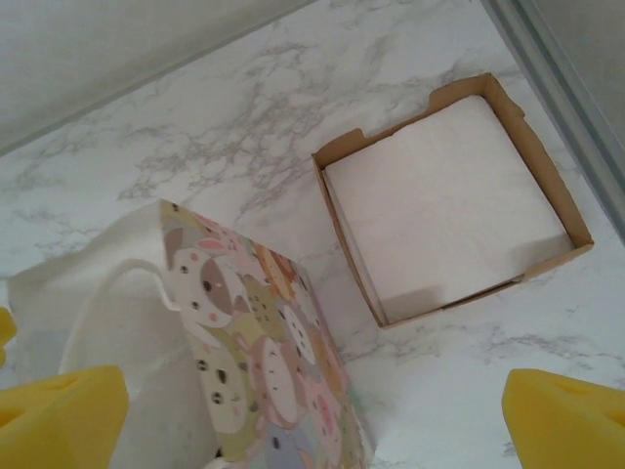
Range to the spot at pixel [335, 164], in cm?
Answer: Around 46.0 cm.
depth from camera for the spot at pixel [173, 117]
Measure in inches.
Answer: Roughly 22.2 in.
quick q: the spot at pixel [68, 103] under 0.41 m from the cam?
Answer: No.
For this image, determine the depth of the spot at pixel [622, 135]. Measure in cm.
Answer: Estimated at 41.5 cm.
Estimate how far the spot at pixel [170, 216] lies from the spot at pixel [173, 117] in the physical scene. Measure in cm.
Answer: ~39.1 cm
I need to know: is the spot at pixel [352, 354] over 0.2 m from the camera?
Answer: Yes.
